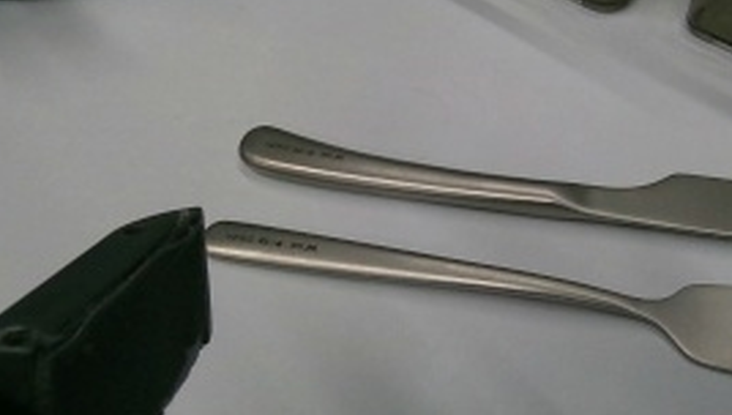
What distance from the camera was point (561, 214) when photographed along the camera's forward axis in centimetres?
16.5

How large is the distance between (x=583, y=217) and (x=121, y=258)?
127mm

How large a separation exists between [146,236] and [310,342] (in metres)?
0.09

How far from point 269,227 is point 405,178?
0.04 m

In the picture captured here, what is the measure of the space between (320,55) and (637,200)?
0.427 feet

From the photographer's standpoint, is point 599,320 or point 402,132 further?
point 402,132

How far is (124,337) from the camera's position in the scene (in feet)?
0.22

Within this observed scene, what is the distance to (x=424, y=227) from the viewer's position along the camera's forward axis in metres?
0.17

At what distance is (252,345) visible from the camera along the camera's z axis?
163 mm

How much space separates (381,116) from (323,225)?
0.154 feet

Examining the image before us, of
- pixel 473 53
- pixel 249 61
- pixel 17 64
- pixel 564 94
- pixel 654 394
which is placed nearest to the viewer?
pixel 654 394

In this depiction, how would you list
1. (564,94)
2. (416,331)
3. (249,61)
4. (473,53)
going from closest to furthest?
(416,331)
(564,94)
(473,53)
(249,61)

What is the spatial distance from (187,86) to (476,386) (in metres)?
0.16

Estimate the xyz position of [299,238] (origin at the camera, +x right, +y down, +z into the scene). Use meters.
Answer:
(-0.019, 0.009, 0.179)

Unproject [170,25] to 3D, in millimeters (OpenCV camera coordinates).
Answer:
(-85, -80, 265)

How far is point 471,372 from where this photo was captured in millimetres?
145

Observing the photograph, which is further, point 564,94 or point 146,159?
point 146,159

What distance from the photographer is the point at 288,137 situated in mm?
202

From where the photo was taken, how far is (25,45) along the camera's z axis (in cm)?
27.8

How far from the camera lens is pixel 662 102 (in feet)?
0.59

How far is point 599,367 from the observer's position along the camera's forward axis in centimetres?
13.9

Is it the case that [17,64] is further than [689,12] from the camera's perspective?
Yes

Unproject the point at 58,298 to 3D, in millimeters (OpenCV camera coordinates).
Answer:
(-32, 9, 65)
